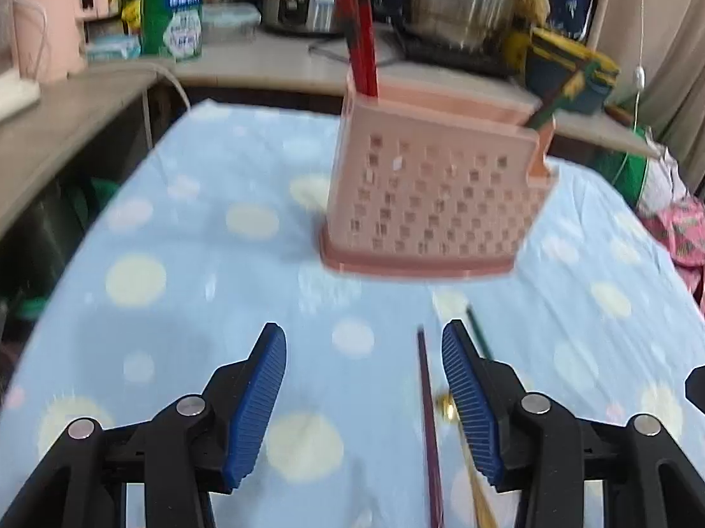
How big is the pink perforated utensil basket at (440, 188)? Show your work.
Physical span ≈ 15.6 cm
Edge pixels: (425, 278), (458, 94)
Apparent span = √((458 - 425)² + (278 - 94)²) = 187 px
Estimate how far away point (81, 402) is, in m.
0.186
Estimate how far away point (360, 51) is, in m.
0.211
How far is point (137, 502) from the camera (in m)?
0.151
